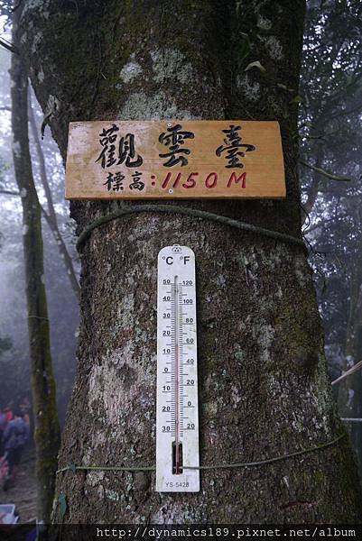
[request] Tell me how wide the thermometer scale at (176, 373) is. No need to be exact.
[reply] 6 centimetres wide.
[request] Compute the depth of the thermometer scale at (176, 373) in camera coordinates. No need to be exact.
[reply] The camera is 101 centimetres from the thermometer scale at (176, 373).
